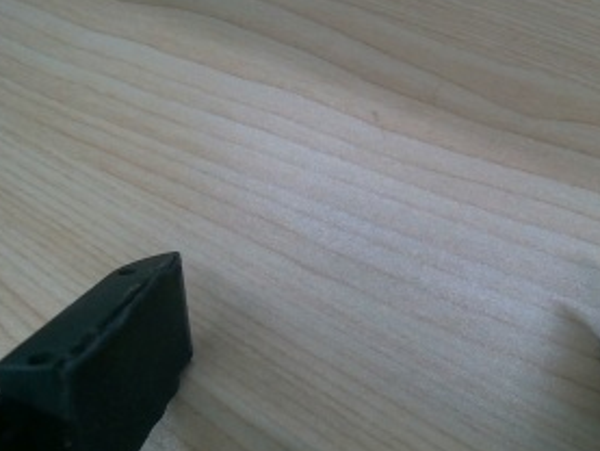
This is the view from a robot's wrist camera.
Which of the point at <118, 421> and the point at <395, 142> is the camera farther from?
the point at <395, 142>
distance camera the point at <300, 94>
roughly 13.6 centimeters
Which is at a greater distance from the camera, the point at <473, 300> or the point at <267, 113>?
the point at <267, 113>
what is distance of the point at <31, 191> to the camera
roughly 12.9 centimeters
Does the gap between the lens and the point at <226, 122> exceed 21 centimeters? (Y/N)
N
